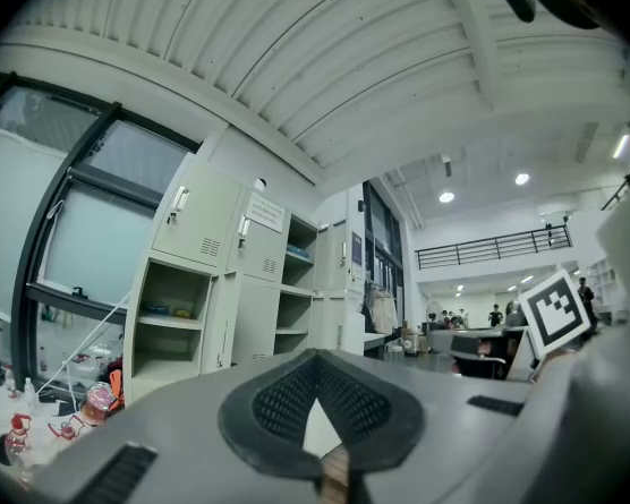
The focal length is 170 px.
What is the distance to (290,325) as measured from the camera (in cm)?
112.4

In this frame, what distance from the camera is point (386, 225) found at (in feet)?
16.511

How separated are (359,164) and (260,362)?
185.2 cm

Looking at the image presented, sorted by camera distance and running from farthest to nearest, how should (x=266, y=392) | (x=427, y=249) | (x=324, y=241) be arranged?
(x=427, y=249)
(x=324, y=241)
(x=266, y=392)

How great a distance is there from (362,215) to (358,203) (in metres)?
0.222

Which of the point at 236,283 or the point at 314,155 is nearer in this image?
the point at 236,283

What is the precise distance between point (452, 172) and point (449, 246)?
2.684 metres

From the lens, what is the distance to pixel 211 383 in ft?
0.186

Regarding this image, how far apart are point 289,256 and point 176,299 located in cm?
70.1

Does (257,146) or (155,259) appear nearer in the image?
(155,259)

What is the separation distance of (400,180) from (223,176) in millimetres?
5221

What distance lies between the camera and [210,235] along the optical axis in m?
0.642

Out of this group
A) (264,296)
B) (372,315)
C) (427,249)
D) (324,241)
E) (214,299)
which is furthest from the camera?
(427,249)

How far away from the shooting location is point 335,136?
5.177 feet

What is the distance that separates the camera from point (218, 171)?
70.8cm

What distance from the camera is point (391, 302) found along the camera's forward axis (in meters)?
2.884

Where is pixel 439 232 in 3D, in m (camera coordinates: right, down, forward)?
(4.741, -0.805, 5.762)

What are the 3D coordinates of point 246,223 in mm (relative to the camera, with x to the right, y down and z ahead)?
(-323, -137, 779)

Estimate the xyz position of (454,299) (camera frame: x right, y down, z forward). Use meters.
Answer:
(5.160, 1.671, 5.140)

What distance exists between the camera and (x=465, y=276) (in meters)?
4.775

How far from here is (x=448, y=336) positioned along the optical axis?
16.0 cm

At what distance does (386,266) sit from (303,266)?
11.831 ft

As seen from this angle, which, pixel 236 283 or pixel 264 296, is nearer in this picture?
pixel 236 283
